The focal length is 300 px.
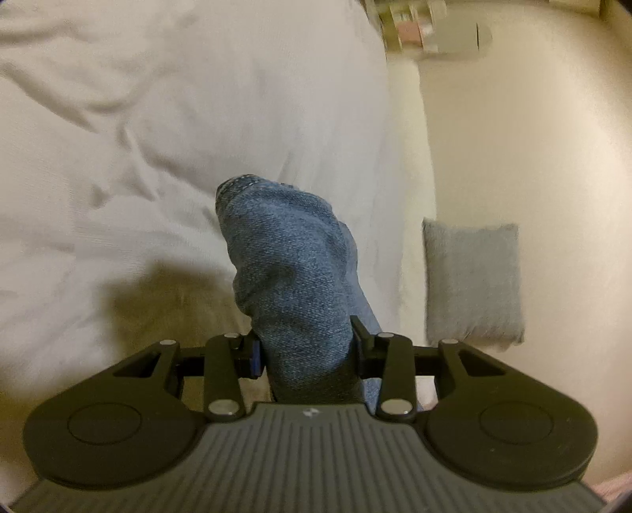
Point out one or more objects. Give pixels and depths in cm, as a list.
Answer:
- white bedspread [138, 137]: 22.5 cm
- folded jeans [292, 276]: 11.8 cm
- grey cushion [471, 282]: 85.9 cm

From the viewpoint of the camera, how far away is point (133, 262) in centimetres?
22.1

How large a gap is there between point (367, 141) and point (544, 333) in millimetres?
951

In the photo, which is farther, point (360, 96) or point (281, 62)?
point (360, 96)

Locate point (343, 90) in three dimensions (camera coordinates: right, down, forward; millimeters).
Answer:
(65, -327, 526)

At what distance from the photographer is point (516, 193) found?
3.260 feet

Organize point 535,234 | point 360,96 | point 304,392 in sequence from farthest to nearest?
point 535,234, point 360,96, point 304,392

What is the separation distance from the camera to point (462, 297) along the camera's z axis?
2.805ft

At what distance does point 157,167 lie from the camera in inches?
9.69

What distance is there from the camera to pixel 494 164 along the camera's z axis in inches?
41.75

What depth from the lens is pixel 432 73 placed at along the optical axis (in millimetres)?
1283

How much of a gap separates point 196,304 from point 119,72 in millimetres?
245

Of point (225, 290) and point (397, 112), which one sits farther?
point (397, 112)

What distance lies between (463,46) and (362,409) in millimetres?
1953

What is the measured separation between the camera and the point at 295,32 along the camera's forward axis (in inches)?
14.93

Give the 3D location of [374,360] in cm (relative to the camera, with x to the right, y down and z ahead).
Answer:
(2.3, 4.0, 10.1)

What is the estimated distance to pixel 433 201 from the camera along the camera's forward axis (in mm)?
1004

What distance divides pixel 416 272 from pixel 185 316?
0.80m
